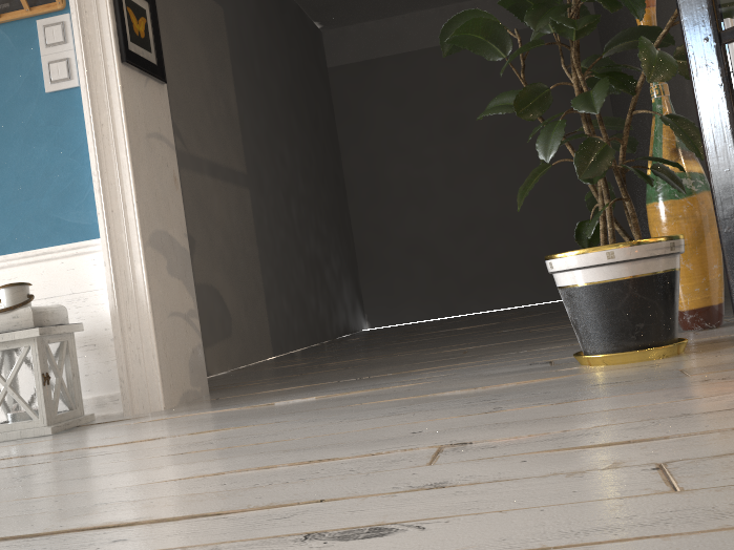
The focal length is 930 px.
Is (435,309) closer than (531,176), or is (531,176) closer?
(531,176)

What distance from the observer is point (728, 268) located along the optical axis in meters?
1.88

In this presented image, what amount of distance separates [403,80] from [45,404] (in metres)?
6.74

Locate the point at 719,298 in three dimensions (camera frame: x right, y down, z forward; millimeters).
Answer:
(1102, 73, 2902)

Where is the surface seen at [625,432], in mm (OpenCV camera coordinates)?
(375, 229, 1359)

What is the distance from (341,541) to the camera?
0.99 m

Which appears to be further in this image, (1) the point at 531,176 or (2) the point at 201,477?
(1) the point at 531,176

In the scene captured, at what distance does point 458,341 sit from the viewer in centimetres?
444

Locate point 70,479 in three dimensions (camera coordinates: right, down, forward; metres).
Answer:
(-0.56, 0.39, 1.79)

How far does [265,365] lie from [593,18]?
3.22m

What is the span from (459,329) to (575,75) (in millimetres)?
3561

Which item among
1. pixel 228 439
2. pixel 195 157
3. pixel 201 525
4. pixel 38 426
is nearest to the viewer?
pixel 201 525

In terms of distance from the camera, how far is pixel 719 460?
1093 mm

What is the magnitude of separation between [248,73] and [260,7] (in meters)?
0.89

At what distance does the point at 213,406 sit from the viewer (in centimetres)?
291

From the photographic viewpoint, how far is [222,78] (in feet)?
18.7

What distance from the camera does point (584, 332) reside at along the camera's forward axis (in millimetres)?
2377

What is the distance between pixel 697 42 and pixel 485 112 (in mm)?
838

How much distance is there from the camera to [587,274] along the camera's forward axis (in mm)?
2309

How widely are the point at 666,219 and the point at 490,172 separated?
602 centimetres

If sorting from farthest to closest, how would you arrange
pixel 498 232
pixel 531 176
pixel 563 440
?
pixel 498 232 > pixel 531 176 > pixel 563 440

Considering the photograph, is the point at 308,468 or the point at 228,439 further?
the point at 228,439

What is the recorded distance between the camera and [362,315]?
896 cm
